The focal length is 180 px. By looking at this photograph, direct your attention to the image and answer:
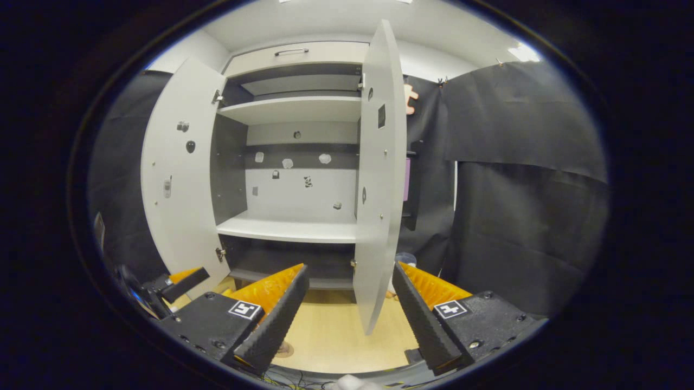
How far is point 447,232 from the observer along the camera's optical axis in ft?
3.570

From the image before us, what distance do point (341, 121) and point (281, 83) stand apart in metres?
0.338

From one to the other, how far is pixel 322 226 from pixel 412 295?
534 millimetres

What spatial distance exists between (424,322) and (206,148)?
62.2 cm

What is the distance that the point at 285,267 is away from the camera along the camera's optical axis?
0.620 meters

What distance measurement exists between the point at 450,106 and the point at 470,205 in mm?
771

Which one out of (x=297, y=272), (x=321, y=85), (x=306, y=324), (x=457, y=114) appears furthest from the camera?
(x=457, y=114)

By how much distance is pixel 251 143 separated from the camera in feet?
2.109

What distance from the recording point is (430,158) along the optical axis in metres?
1.010

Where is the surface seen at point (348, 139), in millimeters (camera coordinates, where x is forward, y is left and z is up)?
(681, -3, 280)

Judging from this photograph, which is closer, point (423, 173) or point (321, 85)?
point (321, 85)

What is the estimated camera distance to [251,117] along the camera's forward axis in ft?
1.714

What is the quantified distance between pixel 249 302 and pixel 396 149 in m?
0.228

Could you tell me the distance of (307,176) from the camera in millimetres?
697

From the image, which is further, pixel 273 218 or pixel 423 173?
pixel 423 173

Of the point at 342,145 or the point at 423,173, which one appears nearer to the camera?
the point at 342,145

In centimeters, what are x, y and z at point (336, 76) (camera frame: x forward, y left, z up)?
(52.2, 4.2, 55.0)

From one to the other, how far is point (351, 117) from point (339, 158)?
0.645ft

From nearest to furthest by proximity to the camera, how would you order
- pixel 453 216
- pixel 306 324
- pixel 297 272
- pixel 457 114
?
pixel 297 272 < pixel 306 324 < pixel 457 114 < pixel 453 216

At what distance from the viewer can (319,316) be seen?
1.489 ft

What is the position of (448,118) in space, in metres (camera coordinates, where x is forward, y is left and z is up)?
(0.932, -0.697, 0.634)

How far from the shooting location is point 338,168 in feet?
2.302

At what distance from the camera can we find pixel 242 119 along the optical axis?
52.2cm
